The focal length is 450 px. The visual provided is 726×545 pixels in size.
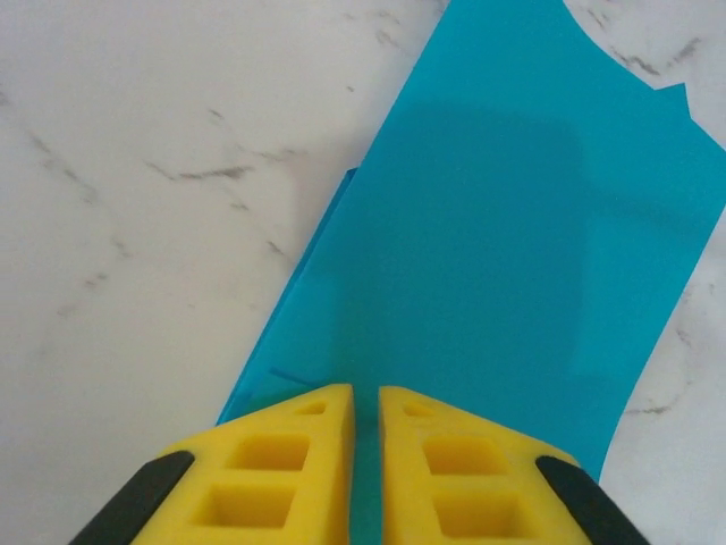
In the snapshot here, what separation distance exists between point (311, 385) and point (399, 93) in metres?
0.06

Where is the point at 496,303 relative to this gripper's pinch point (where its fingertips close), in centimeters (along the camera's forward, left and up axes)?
(0.8, -3.0, 2.2)

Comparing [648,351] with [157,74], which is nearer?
[157,74]

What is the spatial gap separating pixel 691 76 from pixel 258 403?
13.8 cm

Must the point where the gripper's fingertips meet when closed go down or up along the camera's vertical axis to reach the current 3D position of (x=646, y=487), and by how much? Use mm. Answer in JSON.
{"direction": "down", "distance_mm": 32}

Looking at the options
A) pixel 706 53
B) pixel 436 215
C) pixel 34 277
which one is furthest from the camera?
pixel 706 53

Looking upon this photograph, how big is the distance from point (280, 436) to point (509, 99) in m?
0.08

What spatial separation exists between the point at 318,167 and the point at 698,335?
0.12 metres

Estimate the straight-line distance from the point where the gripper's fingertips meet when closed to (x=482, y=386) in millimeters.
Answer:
29

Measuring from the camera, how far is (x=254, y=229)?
8.4 centimetres

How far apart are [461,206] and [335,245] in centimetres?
3.0

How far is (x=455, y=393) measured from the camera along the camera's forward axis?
10.2 cm

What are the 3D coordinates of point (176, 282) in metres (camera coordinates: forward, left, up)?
(0.080, 0.034, -0.002)

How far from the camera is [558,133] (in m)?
0.10

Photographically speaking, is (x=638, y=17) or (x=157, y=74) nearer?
(x=157, y=74)

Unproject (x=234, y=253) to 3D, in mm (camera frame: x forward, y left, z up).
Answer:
(83, 24, 3)

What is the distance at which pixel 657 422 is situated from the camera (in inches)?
4.93

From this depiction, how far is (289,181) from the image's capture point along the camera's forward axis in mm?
86

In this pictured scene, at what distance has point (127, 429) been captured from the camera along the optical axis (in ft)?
0.26

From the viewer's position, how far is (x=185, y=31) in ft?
0.25

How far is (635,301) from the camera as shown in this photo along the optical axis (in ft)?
0.39

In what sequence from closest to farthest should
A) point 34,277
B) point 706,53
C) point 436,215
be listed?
point 34,277 < point 436,215 < point 706,53

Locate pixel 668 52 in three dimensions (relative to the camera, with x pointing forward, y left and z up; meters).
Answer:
(0.115, -0.080, 0.057)

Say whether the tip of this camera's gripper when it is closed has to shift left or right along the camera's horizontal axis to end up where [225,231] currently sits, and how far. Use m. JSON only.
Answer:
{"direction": "left", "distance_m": 0.026}

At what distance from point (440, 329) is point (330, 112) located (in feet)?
0.17

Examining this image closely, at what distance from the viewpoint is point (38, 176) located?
7.2cm

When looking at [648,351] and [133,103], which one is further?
[648,351]
